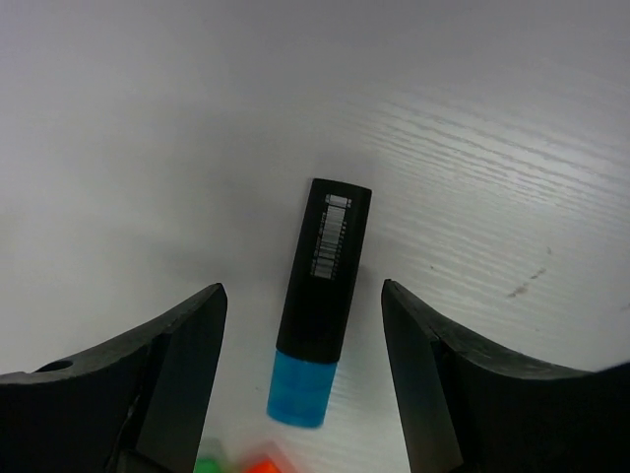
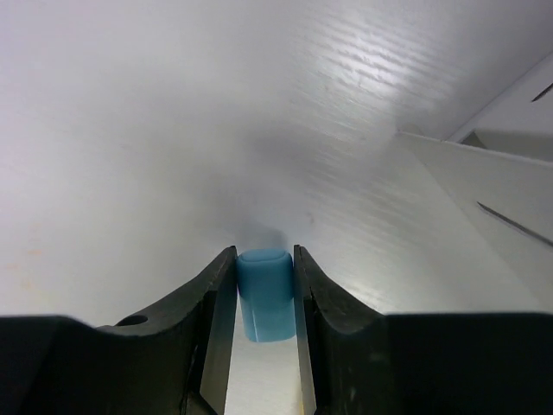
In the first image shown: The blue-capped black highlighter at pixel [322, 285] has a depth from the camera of 6.1 in.
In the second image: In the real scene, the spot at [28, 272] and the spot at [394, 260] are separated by 7.9 in, point to point.
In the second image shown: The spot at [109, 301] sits 7.6 in from the camera.
